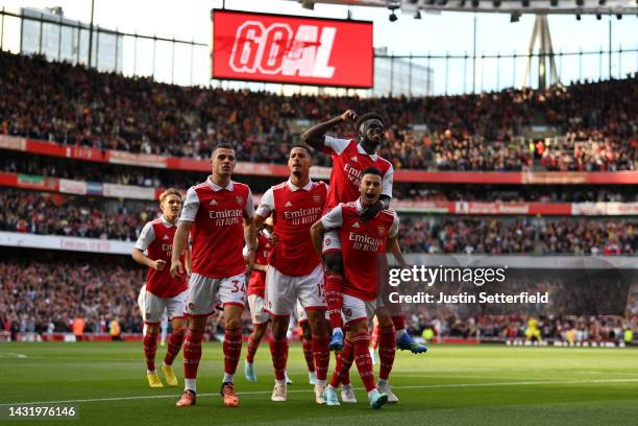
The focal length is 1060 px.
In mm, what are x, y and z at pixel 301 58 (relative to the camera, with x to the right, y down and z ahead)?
(-1149, -10273, 70562)

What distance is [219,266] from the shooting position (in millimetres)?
13070

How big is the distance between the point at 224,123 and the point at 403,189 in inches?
543

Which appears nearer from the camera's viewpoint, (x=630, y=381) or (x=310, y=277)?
(x=310, y=277)

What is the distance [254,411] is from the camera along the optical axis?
11.9 m

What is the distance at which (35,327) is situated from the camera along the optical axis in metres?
52.1

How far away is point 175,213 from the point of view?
667 inches

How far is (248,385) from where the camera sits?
17109 millimetres

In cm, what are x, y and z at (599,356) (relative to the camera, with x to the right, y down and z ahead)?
(978, 499, 3675)

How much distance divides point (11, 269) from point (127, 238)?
8907 mm

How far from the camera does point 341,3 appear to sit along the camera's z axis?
61625 millimetres

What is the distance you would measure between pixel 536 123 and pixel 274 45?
2080cm

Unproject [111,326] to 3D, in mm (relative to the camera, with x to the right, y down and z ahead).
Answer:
(-10639, 5786, 54031)

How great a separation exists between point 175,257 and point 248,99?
219ft

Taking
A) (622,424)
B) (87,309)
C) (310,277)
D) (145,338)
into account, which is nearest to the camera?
(622,424)

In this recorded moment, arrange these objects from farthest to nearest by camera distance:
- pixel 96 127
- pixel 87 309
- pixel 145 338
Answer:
1. pixel 96 127
2. pixel 87 309
3. pixel 145 338

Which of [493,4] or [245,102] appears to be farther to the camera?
[245,102]

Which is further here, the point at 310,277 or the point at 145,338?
the point at 145,338

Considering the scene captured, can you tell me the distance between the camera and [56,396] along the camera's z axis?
14.1 metres

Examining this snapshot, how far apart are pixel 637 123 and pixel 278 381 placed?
6353 centimetres

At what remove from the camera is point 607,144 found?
73062 mm

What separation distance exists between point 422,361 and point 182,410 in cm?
1815

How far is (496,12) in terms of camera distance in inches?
2456
